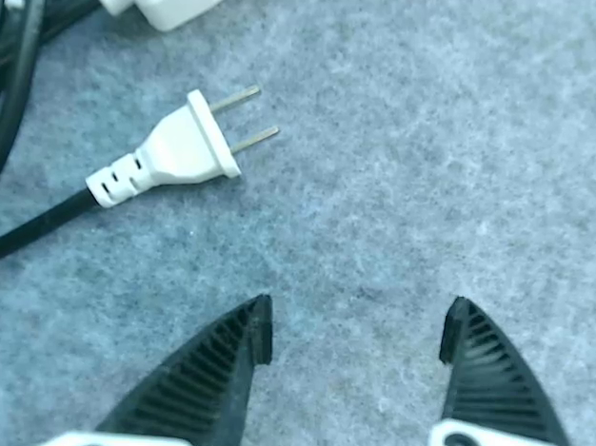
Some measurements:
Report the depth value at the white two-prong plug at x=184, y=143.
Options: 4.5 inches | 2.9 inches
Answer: 4.5 inches
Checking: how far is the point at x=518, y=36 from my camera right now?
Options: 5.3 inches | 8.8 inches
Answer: 5.3 inches
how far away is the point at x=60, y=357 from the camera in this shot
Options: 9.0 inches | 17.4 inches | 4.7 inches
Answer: 4.7 inches
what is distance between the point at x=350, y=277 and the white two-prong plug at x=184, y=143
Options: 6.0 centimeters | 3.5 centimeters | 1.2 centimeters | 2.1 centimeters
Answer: 6.0 centimeters
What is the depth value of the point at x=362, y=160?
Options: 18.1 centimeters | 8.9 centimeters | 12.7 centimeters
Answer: 12.7 centimeters
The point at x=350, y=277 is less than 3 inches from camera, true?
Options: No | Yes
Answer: No
